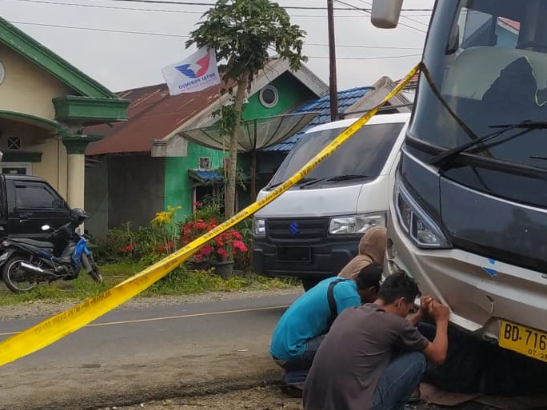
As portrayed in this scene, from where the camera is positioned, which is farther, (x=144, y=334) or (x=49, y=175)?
(x=49, y=175)

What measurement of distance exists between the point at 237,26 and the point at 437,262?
13750 millimetres

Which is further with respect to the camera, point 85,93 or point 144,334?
point 85,93

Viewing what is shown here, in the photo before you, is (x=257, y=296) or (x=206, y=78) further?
(x=206, y=78)

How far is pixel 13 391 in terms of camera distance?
6419 millimetres

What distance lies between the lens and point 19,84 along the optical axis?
1938 cm

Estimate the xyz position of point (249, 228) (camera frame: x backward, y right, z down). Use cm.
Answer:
(-1712, -41, 43)

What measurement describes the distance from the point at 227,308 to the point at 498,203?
719 centimetres

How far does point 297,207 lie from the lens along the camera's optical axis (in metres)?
9.05

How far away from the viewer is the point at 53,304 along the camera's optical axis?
13.0 m

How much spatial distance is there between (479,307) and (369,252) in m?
1.75

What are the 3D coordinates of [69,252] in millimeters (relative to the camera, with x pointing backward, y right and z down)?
(-15505, -3241, 756)

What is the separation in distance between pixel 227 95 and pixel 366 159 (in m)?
14.1

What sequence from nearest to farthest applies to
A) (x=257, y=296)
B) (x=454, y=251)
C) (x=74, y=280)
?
(x=454, y=251) → (x=257, y=296) → (x=74, y=280)

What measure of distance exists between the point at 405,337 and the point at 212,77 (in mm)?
14513

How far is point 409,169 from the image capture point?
544cm

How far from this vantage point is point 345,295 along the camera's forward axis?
5.68m

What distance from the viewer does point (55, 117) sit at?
1988cm

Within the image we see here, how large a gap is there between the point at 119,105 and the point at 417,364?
15.9m

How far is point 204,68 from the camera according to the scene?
18810mm

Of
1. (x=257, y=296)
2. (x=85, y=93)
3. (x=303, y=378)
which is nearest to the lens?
(x=303, y=378)

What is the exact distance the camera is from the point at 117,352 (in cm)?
816

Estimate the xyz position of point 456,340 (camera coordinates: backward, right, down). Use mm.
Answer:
(-5602, 1110, 827)
